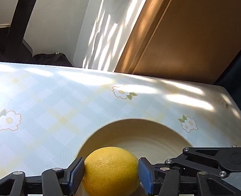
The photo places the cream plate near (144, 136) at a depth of 0.246 meters.
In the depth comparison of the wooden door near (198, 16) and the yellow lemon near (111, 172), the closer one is the yellow lemon.
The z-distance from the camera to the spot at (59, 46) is 0.955 meters.
